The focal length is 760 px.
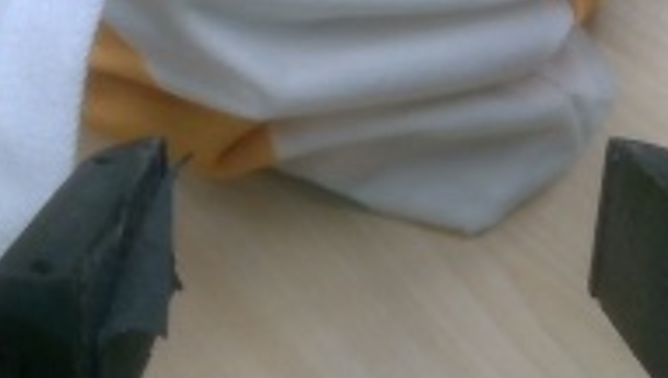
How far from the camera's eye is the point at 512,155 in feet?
0.688

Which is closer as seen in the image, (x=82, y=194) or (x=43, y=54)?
(x=82, y=194)

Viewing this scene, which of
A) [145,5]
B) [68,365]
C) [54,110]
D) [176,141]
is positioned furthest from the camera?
[176,141]

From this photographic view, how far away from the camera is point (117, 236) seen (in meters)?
0.079

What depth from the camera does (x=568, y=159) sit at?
219 mm

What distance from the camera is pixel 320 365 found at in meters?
0.200

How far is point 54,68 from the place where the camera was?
0.118m

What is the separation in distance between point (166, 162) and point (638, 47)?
216mm

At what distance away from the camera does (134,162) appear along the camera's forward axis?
0.299ft

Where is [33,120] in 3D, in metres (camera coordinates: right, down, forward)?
(-0.047, -0.011, 0.118)

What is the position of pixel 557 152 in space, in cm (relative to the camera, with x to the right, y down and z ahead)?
(6.3, -1.1, 21.5)

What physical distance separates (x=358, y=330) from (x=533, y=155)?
2.67 inches

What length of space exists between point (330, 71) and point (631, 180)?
8.4 centimetres

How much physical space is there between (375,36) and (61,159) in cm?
7.9

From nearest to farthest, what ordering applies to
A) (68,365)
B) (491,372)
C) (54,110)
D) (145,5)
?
1. (68,365)
2. (54,110)
3. (145,5)
4. (491,372)

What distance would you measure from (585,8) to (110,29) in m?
0.116

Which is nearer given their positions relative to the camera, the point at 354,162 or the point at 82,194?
the point at 82,194

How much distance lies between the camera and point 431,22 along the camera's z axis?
173mm

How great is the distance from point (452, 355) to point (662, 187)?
0.407 feet

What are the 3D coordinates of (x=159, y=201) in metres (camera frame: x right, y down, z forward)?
(-0.022, 0.001, 0.097)

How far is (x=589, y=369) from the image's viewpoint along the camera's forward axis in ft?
0.673

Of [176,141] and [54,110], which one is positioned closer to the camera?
[54,110]

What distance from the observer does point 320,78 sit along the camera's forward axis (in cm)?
16.5
